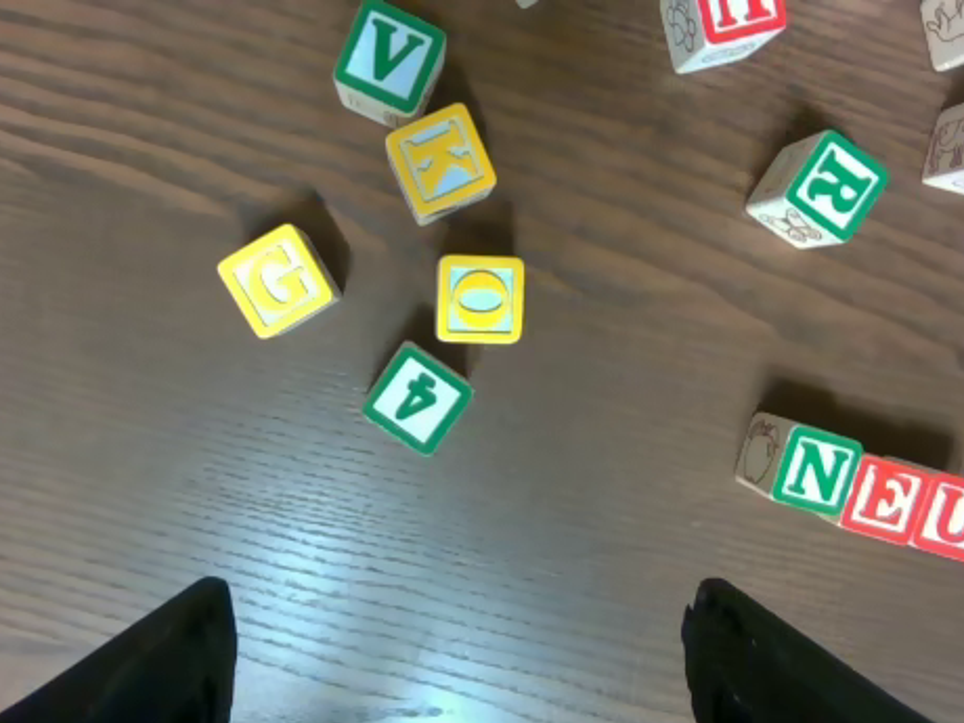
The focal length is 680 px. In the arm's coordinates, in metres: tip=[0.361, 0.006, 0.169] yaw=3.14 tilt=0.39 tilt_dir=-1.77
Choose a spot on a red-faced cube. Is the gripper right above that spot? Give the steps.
Red-faced cube: pixel (960, 514)
Where the gripper would land: (419, 441)
Error right in the image: about 0.207 m
Error up in the image: about -0.030 m
Image right, in the arm's axes = (cos(yaw), sin(yaw)) = (cos(3.14), sin(3.14)) = (-1.000, 0.002)
Image up, in the arm's axes = (-sin(yaw), cos(yaw)) = (-0.002, -1.000)
Move = error right * image right + error up * image up = 0.207 * (-1.000, 0.002) + (-0.030) * (-0.002, -1.000) = (-0.207, 0.030) m
Target = tip + move = (0.361, 0.006) + (-0.207, 0.030) = (0.154, 0.036) m
Length of the move = sqrt((-0.207)^2 + 0.030^2) = 0.209 m
Lined up (within 0.02 m)? 0.209 >= 0.02, so no
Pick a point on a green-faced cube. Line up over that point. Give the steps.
Green-faced cube: pixel (392, 59)
Where the gripper would land: (419, 441)
Error right in the image: about -0.009 m
Error up in the image: about 0.130 m
Image right, in the arm's axes = (cos(yaw), sin(yaw)) = (cos(3.14), sin(3.14)) = (-1.000, 0.002)
Image up, in the arm's axes = (-sin(yaw), cos(yaw)) = (-0.002, -1.000)
Move = error right * image right + error up * image up = -0.009 * (-1.000, 0.002) + 0.130 * (-0.002, -1.000) = (0.009, -0.130) m
Target = tip + move = (0.361, 0.006) + (0.009, -0.130) = (0.370, -0.124) m
Length of the move = sqrt(0.009^2 + (-0.130)^2) = 0.130 m
Lined up before the move (within 0.02 m)? 0.130 >= 0.02, so no
